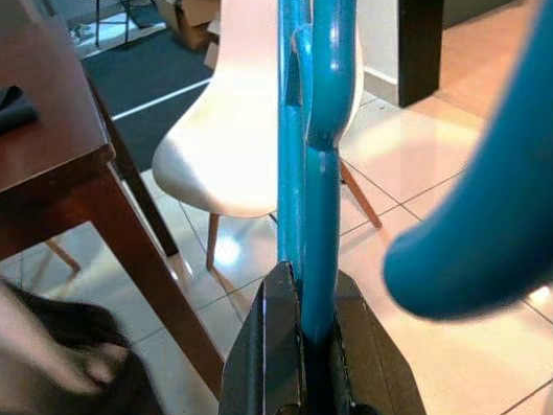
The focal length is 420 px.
Seen from the camera, pixel (323, 297) lies at a depth of 72 millimetres.
The actual distance between pixel (323, 297) and pixel (371, 336) is close to 12 millimetres.
Looking through the camera, pixel (371, 336) is about 75 millimetres away.
The camera is separated from pixel (1, 187) by 325 millimetres.
Pixel (10, 116) sits 413 millimetres from the camera.
